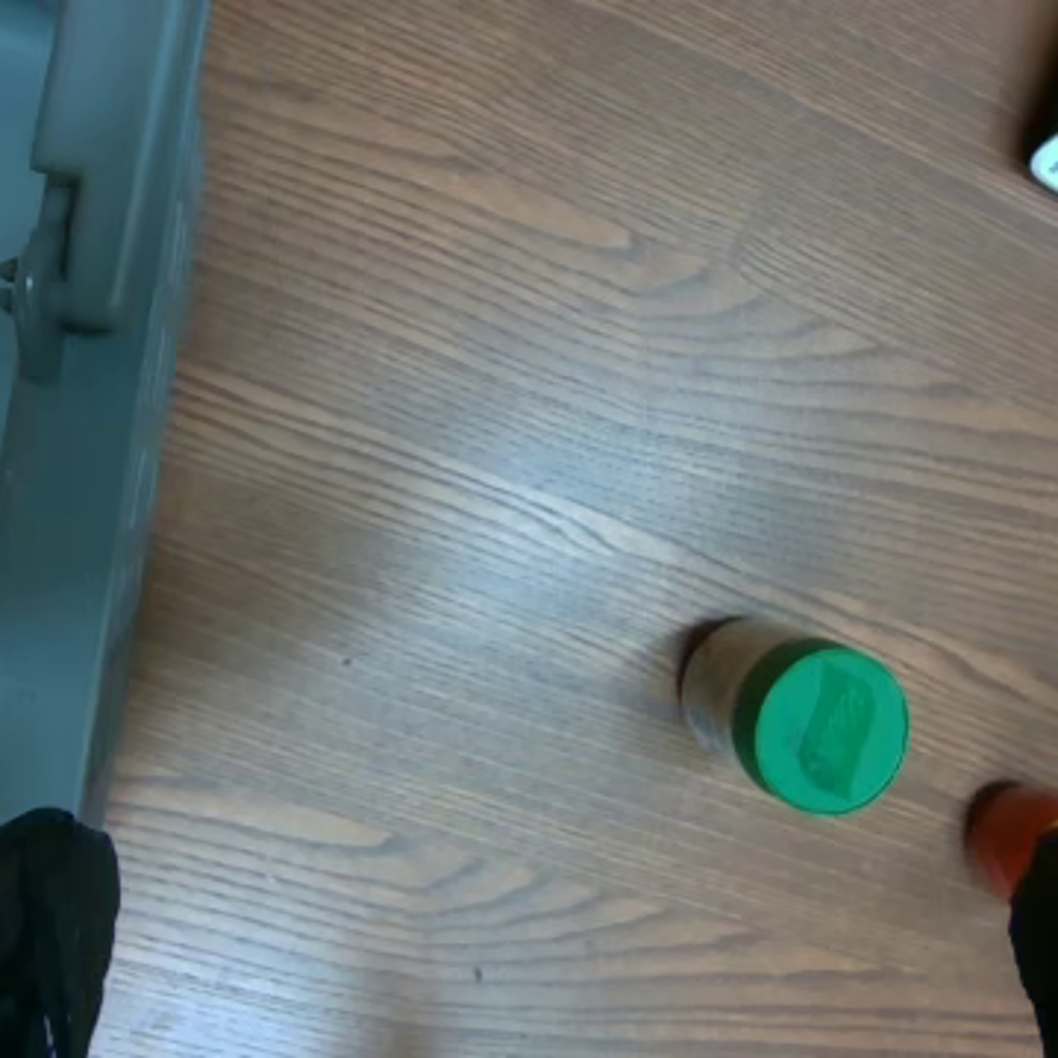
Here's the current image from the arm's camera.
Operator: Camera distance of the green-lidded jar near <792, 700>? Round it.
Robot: Estimated at 36 centimetres.
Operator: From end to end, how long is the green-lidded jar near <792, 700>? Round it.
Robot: I make the green-lidded jar near <792, 700> about 10 centimetres.
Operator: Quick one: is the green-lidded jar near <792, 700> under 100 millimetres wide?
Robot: Yes
